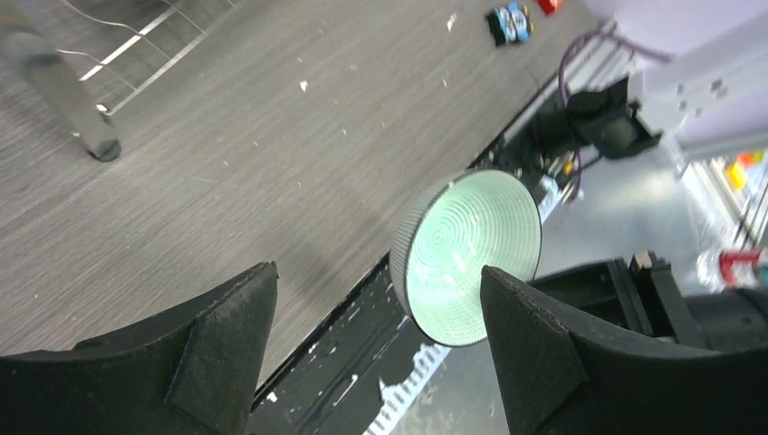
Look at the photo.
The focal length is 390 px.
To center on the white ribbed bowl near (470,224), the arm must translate right.
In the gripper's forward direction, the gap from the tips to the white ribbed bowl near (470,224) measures 3 in.
